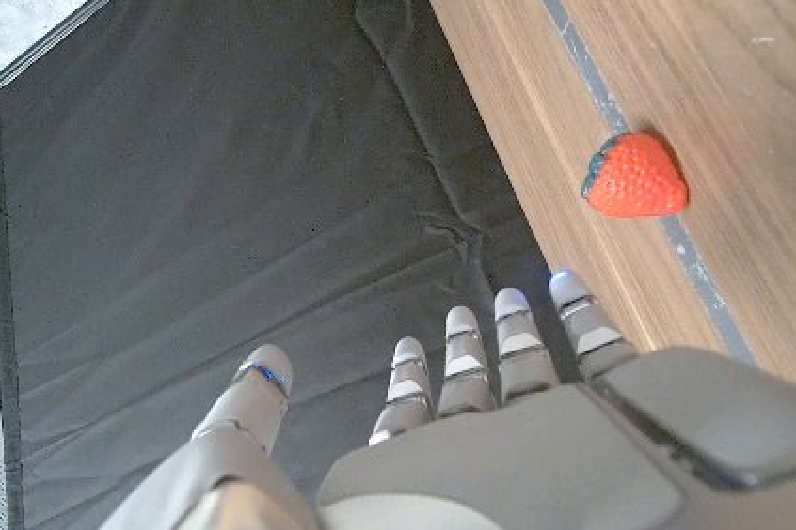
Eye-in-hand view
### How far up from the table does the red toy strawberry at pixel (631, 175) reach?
About 3.9 cm

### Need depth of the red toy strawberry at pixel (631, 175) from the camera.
About 21.6 cm

